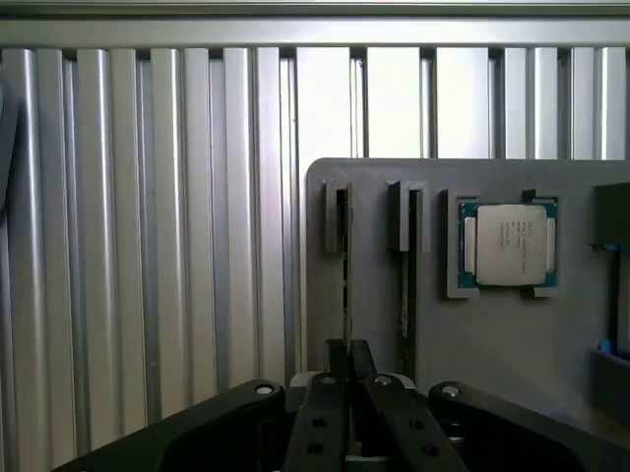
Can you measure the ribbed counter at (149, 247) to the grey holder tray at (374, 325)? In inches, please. ~5.3 in.
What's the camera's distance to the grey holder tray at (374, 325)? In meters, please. ~0.211 m.
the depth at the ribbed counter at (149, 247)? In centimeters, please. ~21.9 cm.
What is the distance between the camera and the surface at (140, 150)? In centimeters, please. ~21.7 cm.
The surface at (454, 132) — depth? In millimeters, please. ~220 mm.
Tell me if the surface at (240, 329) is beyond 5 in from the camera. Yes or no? Yes.
